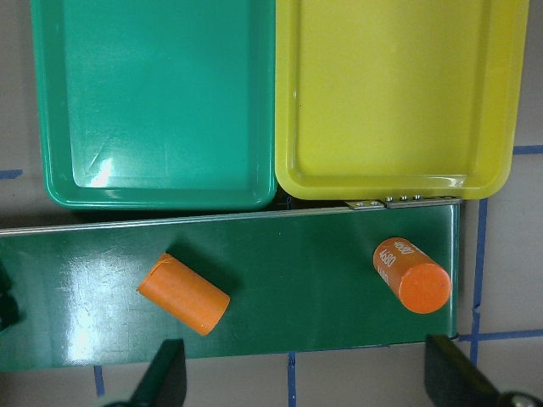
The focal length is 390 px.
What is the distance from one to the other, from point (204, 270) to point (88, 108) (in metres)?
0.221

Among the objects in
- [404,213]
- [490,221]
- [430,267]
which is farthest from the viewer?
[490,221]

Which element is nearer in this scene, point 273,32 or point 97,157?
point 273,32

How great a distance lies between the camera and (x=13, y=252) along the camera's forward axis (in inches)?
15.36

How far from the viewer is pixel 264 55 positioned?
0.426 m

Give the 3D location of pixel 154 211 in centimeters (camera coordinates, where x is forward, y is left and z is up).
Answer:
(45.0, 13.5, -0.9)

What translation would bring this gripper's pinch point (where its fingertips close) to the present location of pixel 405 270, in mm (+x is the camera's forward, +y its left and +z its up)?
(185, -103, -1)

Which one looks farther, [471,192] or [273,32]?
[471,192]

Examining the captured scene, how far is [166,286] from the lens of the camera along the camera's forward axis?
1.242 feet

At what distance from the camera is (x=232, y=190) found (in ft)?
1.503

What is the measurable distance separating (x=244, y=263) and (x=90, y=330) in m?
0.177

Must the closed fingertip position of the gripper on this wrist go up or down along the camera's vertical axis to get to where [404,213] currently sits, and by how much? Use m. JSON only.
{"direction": "up", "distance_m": 0.048}

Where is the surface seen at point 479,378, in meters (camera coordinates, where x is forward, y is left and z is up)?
(0.113, -0.059, -0.050)

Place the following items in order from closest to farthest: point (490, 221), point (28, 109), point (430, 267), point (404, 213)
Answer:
point (430, 267) < point (404, 213) < point (28, 109) < point (490, 221)

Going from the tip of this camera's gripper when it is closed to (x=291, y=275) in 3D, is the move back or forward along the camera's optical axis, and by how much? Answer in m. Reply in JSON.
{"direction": "forward", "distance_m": 0.251}

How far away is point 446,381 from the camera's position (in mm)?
127

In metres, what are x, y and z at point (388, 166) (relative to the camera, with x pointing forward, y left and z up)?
(0.463, -0.135, 0.043)

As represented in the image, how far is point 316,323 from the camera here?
0.423m

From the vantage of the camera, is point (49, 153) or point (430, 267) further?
point (49, 153)

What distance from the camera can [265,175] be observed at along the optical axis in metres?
0.443

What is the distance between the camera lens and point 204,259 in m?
0.405

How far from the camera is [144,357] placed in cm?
42.3

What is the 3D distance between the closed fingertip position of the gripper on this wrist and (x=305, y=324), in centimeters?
27.3

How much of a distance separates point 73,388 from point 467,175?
0.553 metres

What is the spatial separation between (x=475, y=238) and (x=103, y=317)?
1.440 ft

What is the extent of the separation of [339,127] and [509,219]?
240 mm

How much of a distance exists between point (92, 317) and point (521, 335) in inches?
20.66
